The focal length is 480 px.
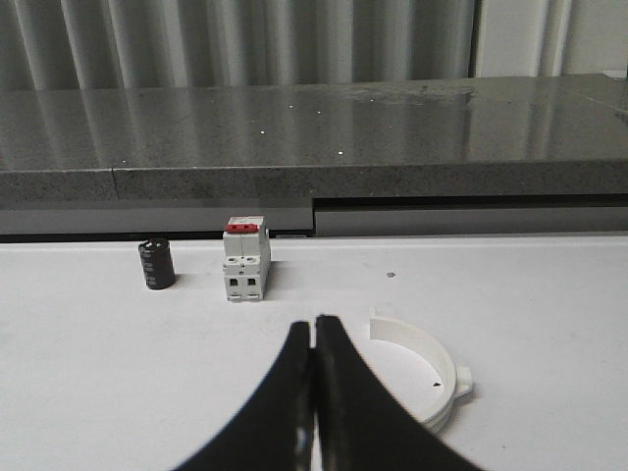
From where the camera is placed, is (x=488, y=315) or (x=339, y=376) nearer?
(x=339, y=376)

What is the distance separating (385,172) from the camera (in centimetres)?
55.2

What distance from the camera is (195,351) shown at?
0.412 metres

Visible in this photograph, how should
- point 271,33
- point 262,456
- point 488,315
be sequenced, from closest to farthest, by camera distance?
point 262,456 < point 488,315 < point 271,33

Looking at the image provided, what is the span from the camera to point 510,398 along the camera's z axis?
0.352 m

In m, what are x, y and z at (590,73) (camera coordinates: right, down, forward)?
(0.641, -0.347, 1.119)

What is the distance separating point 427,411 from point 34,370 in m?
0.313

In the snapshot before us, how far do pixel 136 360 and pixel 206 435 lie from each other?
0.355ft

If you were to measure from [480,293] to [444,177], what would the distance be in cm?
14.5

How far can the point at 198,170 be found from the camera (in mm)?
554

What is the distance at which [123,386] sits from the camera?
37.9cm

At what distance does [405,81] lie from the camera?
107.3 cm

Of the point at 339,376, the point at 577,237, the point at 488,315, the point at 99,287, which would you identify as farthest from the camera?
the point at 577,237

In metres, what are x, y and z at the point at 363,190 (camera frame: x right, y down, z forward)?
(0.061, -0.039, 0.563)

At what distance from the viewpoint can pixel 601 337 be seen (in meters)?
0.411

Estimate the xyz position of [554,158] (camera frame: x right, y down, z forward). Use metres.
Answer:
(0.276, -0.074, 0.552)

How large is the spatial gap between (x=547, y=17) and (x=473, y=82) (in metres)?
0.218

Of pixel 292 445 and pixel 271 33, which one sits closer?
pixel 292 445

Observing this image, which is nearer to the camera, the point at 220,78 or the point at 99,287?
the point at 99,287

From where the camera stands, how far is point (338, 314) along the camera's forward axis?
1.488 feet

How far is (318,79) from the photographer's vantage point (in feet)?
3.652

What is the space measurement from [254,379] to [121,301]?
187 mm

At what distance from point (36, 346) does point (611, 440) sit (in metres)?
0.451
